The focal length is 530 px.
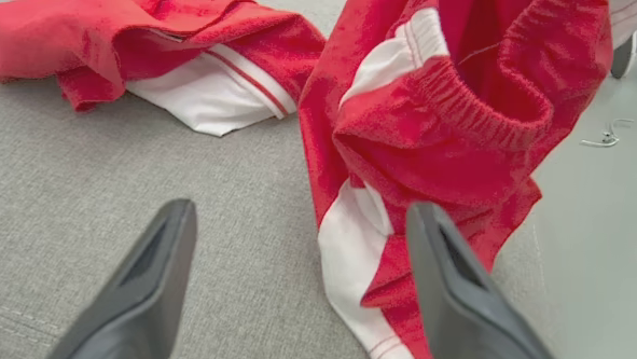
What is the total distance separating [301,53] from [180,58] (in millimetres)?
78

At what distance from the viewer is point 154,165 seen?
0.308m

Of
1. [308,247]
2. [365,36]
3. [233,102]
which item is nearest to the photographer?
[365,36]

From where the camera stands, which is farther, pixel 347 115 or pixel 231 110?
pixel 231 110

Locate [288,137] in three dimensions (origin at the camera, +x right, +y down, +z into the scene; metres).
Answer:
(-0.020, -0.028, 0.354)

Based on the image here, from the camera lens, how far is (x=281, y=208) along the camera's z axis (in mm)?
300

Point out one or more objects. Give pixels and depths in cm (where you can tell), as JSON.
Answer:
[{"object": "crumpled garment", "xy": [141, 28], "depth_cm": 28.6}, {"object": "hanging garment", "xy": [458, 35]}]

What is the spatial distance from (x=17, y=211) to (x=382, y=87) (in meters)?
0.199

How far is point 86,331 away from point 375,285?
185 millimetres

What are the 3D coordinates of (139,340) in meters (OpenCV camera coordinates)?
(-0.027, 0.024, 0.077)

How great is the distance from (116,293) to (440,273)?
1.97 inches

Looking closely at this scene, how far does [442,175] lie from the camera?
221mm

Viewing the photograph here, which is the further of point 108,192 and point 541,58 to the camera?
point 108,192

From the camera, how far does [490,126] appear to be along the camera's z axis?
0.200 m

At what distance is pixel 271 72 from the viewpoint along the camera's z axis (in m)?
0.338

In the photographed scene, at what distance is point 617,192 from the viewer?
1108 millimetres

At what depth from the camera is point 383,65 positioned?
21.5 centimetres

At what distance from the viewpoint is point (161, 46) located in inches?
12.41
